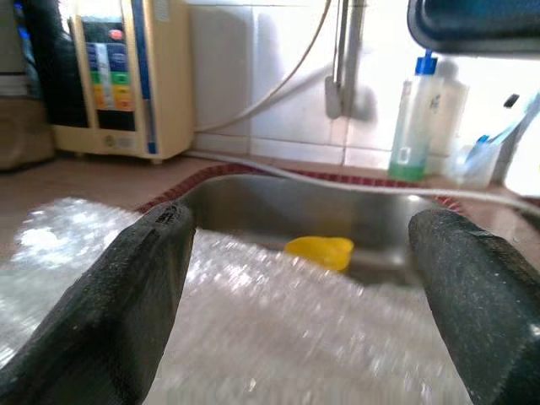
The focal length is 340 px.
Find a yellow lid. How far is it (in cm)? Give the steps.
Position in the image: (320, 252)
Opposite edges: (289, 243), (351, 257)
Span in the image = sqrt((351 - 289)**2 + (257 - 243)**2) = 64 px
True span ~ 10.5 cm
Depth = focal length * true span / span in the image = 340 * 10.5 / 64 = 55.8 cm
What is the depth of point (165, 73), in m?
0.539
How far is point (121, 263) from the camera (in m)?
0.066
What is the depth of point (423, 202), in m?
0.531
